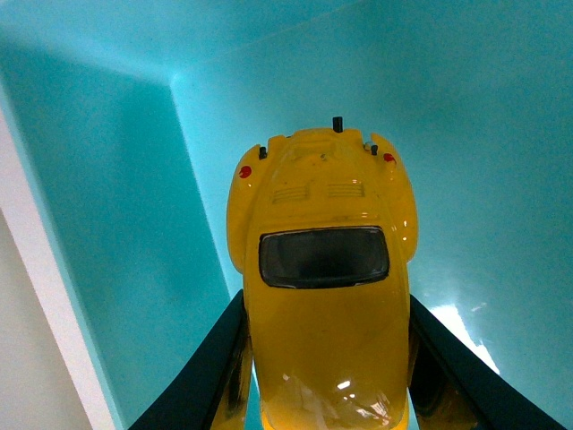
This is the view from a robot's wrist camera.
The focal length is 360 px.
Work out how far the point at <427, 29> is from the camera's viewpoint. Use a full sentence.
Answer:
The camera is separated from the point at <427, 29> by 0.181 m.
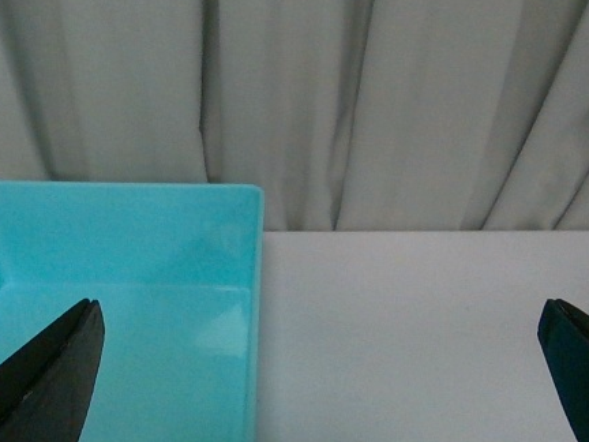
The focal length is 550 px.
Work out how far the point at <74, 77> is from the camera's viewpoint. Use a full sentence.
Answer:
The camera is separated from the point at <74, 77> by 0.416 m.
